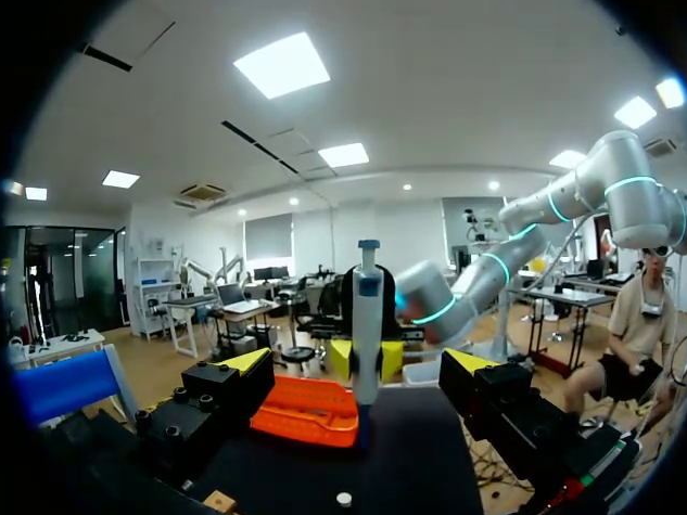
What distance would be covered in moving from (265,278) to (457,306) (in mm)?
5838

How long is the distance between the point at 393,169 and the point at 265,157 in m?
1.987

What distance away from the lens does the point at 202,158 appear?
2425 mm

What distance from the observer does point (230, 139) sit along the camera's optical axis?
2.171m

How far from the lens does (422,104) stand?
180.6cm

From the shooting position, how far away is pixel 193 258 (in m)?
4.503

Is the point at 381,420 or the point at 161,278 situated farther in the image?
the point at 161,278

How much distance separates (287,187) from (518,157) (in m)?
3.954

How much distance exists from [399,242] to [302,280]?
303.8 centimetres

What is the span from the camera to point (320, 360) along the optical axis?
7.964ft

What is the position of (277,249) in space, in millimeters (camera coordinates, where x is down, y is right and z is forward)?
(-204, -1714, 5810)

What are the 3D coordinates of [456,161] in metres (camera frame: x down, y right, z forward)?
(-1.543, 1.745, 3.084)

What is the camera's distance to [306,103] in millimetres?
1795

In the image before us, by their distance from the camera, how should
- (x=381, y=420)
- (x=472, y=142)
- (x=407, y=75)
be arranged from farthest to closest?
(x=472, y=142) > (x=407, y=75) > (x=381, y=420)

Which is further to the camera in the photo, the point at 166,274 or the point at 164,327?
the point at 166,274

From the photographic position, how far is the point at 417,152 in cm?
290.2

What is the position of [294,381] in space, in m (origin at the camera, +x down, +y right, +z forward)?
(0.311, -0.127, 0.515)

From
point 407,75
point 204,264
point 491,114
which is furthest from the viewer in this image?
point 204,264

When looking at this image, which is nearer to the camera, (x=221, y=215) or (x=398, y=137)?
(x=398, y=137)

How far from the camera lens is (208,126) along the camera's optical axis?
1802 mm

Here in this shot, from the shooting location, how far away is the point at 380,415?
0.454 metres

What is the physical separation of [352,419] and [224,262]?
115.62 inches

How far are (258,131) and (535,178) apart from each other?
4523 mm
